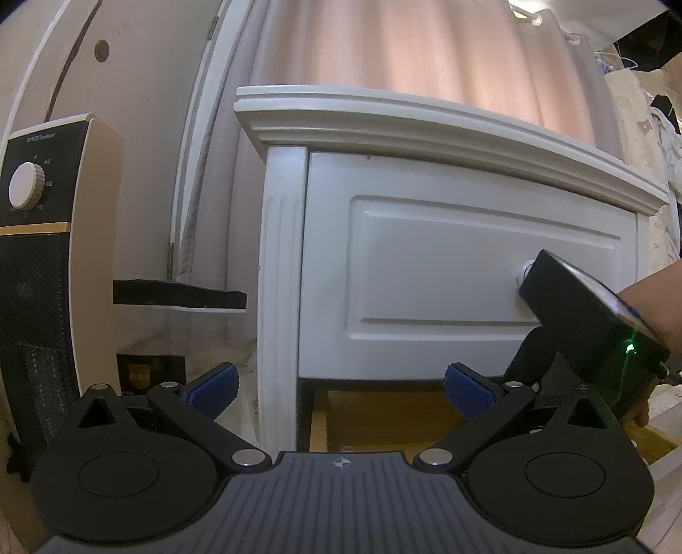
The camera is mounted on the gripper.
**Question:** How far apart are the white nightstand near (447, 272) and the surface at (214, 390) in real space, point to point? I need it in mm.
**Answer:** 213 millimeters

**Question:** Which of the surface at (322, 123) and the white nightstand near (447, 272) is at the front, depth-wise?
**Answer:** the surface at (322, 123)

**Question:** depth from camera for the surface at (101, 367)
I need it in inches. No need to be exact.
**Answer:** 9 inches

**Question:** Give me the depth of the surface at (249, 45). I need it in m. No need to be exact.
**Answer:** 0.63 meters

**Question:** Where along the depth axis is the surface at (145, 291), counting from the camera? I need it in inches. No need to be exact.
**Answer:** 13 inches

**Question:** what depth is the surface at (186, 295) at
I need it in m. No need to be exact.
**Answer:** 0.36 meters

